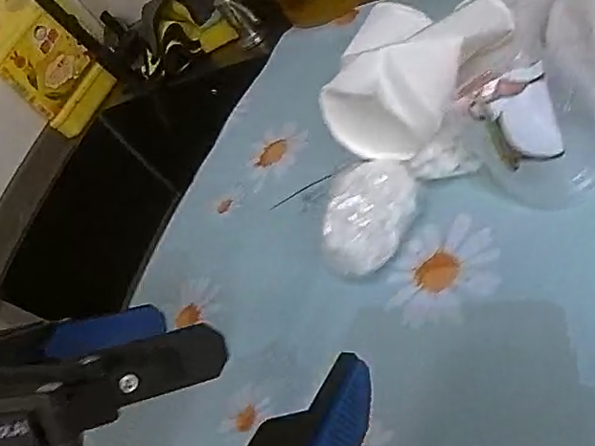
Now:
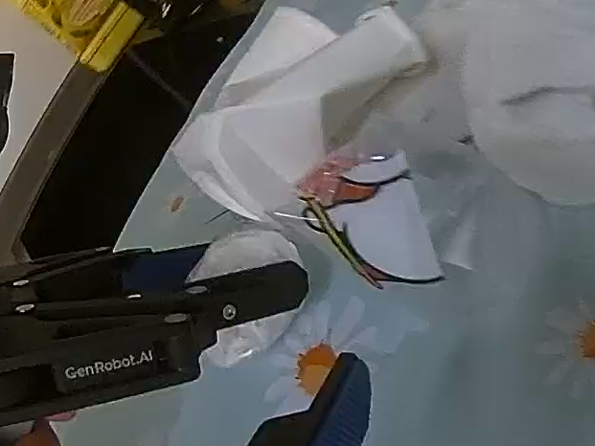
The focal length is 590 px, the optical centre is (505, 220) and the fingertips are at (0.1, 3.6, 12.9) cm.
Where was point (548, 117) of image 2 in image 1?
out of view
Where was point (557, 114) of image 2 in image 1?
out of view
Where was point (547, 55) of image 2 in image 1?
out of view
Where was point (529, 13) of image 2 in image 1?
out of view
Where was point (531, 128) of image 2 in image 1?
out of view
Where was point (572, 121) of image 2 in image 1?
out of view
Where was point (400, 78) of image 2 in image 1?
[492, 44]
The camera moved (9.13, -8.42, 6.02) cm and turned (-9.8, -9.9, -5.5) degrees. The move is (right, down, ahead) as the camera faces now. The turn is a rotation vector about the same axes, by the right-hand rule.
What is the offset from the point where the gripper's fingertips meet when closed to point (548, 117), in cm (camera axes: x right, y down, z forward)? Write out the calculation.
In image 1: out of view, so can't triangulate
Estimated depth ≈ 15.5 cm
Right of the camera = (x − centre x) × depth / focal length = (548 − 505) × 15.5 / 590 = 1.1 cm
Down from the camera = (y − centre y) × depth / focal length = (117 − 220) × 15.5 / 590 = -2.7 cm
Offset = (right, down, depth) − fingertips = (1.1, -2.7, 15.5) − (0.1, 3.6, 12.9) = (1.0, -6.3, 2.6) cm
Between the fingers? no
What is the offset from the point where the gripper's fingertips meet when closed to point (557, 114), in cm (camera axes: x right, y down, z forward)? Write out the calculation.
In image 1: out of view, so can't triangulate
Estimated depth ≈ 15.5 cm
Right of the camera = (x − centre x) × depth / focal length = (557 − 505) × 15.5 / 590 = 1.4 cm
Down from the camera = (y − centre y) × depth / focal length = (114 − 220) × 15.5 / 590 = -2.8 cm
Offset = (right, down, depth) − fingertips = (1.4, -2.8, 15.5) − (0.1, 3.6, 12.9) = (1.3, -6.4, 2.6) cm
Between the fingers? no
